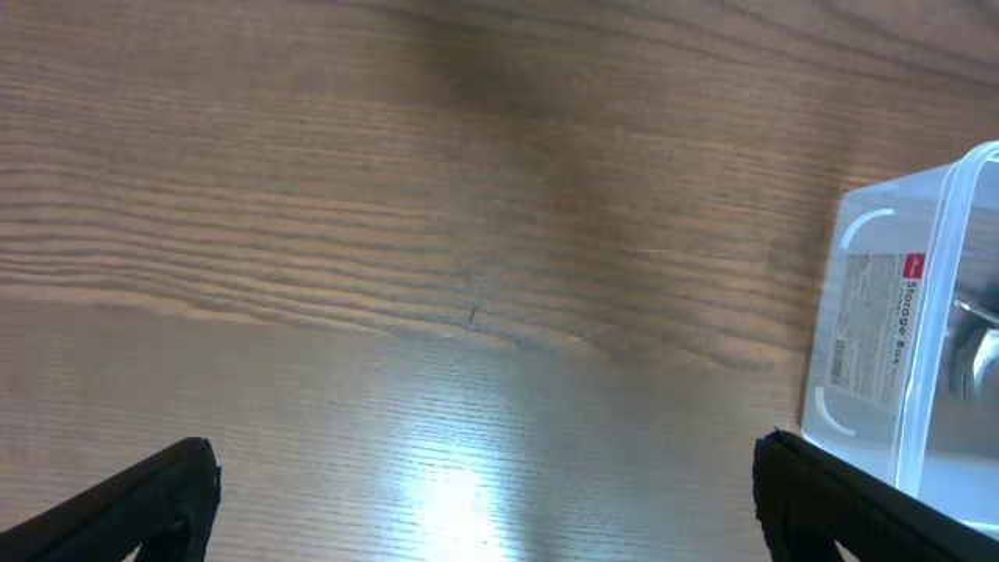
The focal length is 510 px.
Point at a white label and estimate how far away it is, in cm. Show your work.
Position in the image: (882, 281)
Edge pixels: (862, 398), (888, 255)
Size in the image = sqrt((888 - 862)^2 + (398 - 255)^2) = 145 px
Actual size: about 7.8 cm
Distance from the camera = focal length * actual size / size in the image = 510 * 7.8 / 145 = 27.4 cm
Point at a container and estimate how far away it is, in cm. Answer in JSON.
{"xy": [899, 416], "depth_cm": 23.8}
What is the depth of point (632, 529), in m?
0.327
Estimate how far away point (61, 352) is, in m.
0.309
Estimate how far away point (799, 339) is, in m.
0.326
